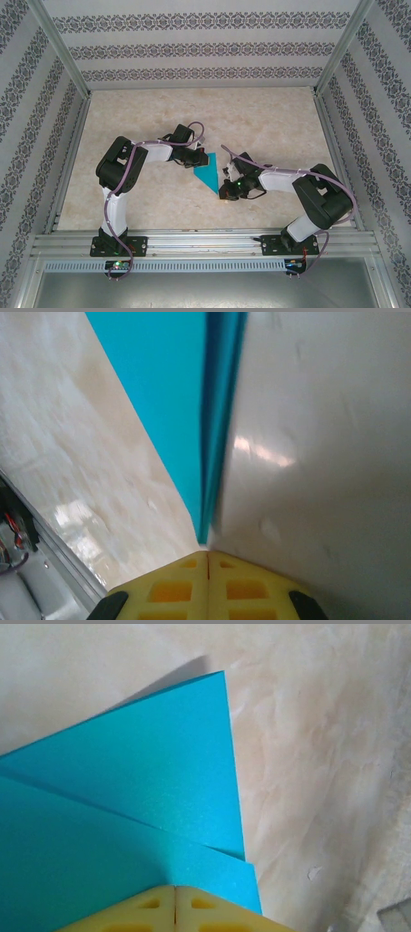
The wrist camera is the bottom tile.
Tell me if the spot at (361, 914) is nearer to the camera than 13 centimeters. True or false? false
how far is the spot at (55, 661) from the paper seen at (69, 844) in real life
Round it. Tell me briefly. Approximately 3 centimeters.
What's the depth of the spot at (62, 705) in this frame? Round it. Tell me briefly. About 6 centimeters from the camera.
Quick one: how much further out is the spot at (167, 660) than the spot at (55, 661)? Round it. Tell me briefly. 2 centimeters more distance.
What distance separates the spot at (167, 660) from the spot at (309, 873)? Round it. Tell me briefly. I'd say 13 centimeters.
